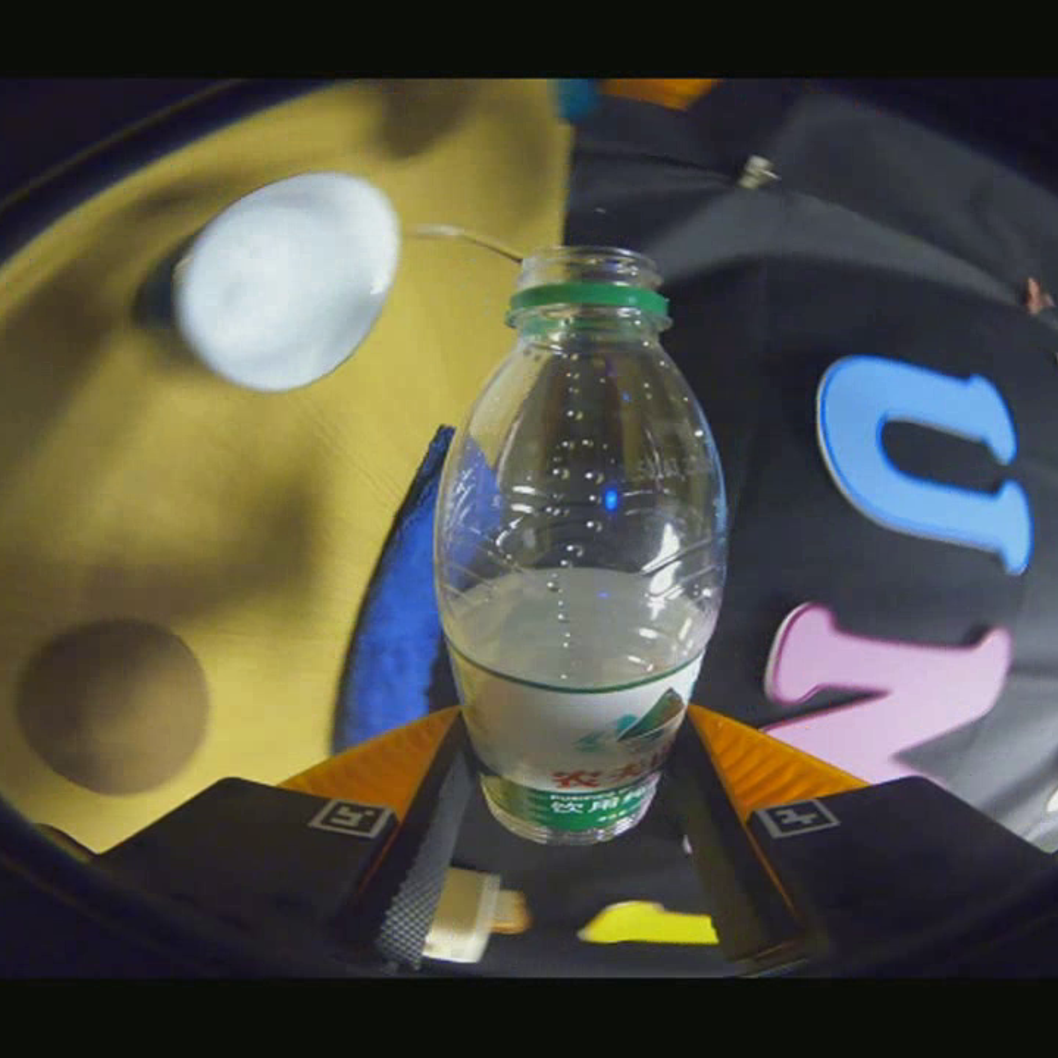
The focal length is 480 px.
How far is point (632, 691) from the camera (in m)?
0.099
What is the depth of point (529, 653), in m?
0.096
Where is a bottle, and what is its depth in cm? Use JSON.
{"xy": [579, 519], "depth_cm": 8.6}
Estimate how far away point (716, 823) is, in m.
0.087
